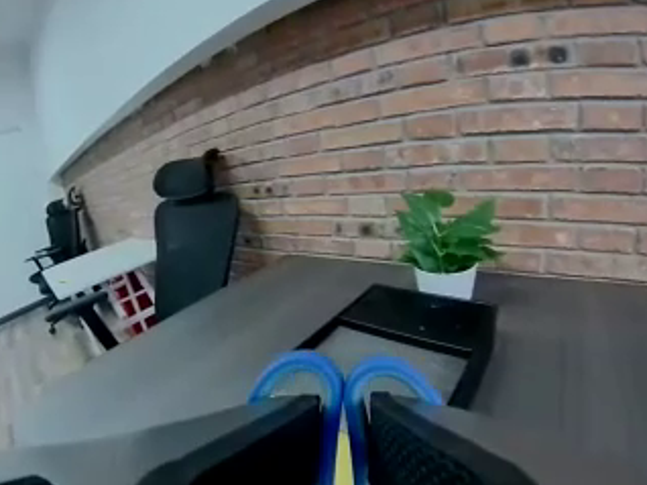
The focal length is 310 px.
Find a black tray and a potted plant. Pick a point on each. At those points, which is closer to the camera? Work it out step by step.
Black tray: pixel (407, 322), depth ≈ 38.4 cm
Potted plant: pixel (444, 235), depth ≈ 44.1 cm
Depths: 38.4 < 44.1
Closer: black tray
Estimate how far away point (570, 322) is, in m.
0.42
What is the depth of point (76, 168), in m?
2.10
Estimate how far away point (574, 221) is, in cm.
50.7
